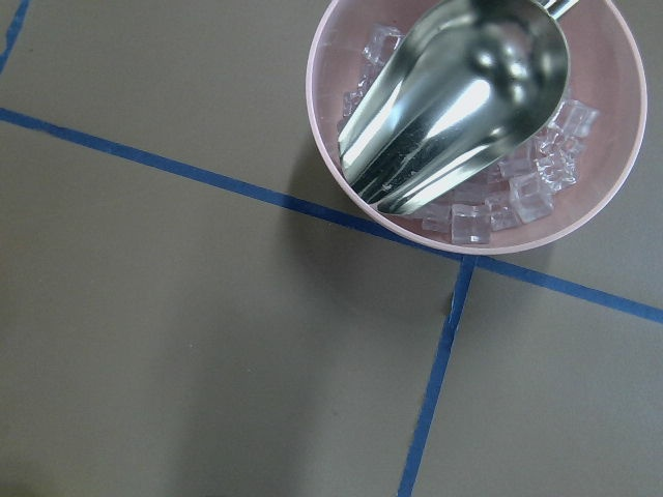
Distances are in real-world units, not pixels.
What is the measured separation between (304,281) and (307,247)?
0.083 feet

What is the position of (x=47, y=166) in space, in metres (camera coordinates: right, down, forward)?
(-0.222, -0.063, 0.372)

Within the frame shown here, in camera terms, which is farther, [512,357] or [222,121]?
[222,121]

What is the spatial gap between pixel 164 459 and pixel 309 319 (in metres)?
0.143

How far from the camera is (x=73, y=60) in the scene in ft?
1.261

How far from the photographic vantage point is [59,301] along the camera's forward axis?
1.174ft

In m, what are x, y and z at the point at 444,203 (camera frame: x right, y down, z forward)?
(0.075, -0.029, 0.319)

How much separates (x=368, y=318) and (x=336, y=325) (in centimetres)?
2.5

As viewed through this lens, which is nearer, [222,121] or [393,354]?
[393,354]

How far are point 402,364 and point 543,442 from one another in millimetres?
115

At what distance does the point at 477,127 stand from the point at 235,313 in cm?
21.3

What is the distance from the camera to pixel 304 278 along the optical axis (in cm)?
36.1

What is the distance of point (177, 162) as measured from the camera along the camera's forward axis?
37.3 cm

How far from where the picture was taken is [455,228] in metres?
0.320

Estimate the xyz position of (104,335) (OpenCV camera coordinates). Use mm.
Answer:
(-169, 66, 355)

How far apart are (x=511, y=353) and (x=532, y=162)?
0.140m

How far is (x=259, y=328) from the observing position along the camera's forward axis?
356mm

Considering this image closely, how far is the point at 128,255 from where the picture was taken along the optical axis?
36.3 centimetres

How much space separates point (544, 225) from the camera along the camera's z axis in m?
0.303

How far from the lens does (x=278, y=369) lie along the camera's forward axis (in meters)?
0.352

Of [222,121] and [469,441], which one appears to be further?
[222,121]
